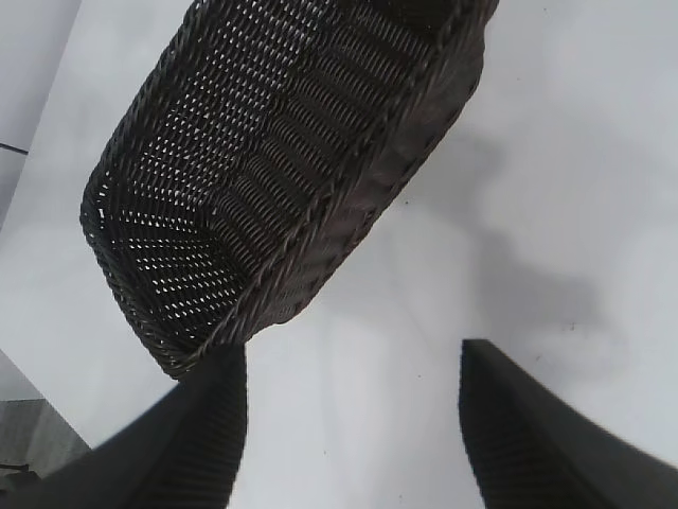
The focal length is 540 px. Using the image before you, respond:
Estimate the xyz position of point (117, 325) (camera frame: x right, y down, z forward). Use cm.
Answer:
(-20.5, 7.5, 49.6)

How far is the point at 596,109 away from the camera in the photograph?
32.8 cm

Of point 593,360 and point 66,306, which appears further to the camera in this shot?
point 66,306

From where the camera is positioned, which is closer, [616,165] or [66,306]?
[616,165]

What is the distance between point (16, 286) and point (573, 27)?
584 millimetres

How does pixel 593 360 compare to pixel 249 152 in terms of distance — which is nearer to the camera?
pixel 593 360

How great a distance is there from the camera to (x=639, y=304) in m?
0.291

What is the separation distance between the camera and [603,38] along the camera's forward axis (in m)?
0.336

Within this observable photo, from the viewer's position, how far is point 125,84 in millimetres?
586

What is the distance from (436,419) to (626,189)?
0.565 ft

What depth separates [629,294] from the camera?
0.967ft

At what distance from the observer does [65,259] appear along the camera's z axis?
560mm

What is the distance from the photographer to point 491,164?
353mm

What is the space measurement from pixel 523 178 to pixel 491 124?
0.046 m

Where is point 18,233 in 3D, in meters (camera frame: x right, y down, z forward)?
(-0.364, -0.010, 0.617)

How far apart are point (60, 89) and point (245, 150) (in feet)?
1.161

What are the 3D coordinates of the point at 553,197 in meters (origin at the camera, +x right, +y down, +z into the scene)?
(0.126, -0.027, 0.328)

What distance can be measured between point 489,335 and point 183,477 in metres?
0.266

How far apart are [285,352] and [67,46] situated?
514 millimetres

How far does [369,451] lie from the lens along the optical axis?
346 mm

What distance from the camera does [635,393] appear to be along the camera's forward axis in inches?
11.11
